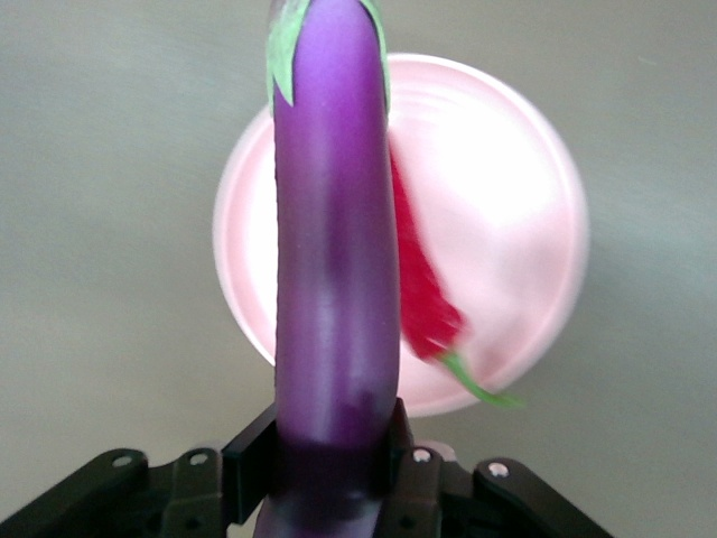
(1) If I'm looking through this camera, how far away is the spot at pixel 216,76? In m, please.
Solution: Estimated at 0.245m.
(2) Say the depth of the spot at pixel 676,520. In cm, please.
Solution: 29.7cm.
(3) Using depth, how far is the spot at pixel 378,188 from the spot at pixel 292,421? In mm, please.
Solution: Best guess: 73mm.
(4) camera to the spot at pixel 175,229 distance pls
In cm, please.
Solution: 26.6cm from the camera.
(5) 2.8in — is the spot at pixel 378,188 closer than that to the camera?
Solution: No
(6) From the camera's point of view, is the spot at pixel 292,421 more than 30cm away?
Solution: No
